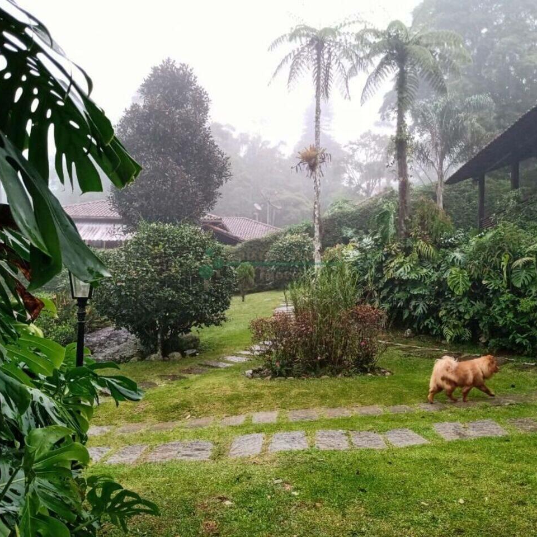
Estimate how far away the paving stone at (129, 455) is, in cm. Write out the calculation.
Edges: (105, 462), (147, 445)
Physical size ≈ 30.1 cm
Size in pixels = √((147 - 105)² + (462 - 445)²) = 45 px
Focal length ≈ 450 px
Distance from the camera = focal length · physical size / size in pixels = 450 · 30.1 / 45 = 301.0 cm
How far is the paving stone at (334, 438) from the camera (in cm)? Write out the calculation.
Edges: (315, 440), (348, 440)
Physical size ≈ 22.1 cm
Size in pixels = 348 - 315 = 33 px
Distance from the camera = focal length · physical size / size in pixels = 450 · 22.1 / 33 = 301.4 cm
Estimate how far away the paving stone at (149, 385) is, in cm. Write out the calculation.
Edges: (139, 386), (156, 383)
Physical size ≈ 19.3 cm
Size in pixels = √((156 - 139)² + (386 - 383)²) = 17 px
Distance from the camera = focal length · physical size / size in pixels = 450 · 19.3 / 17 = 510.9 cm
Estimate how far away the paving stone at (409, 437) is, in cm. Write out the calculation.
Edges: (385, 434), (428, 441)
Physical size ≈ 28.7 cm
Size in pixels = √((428 - 385)² + (441 - 434)²) = 44 px
Distance from the camera = focal length · physical size / size in pixels = 450 · 28.7 / 44 = 293.5 cm
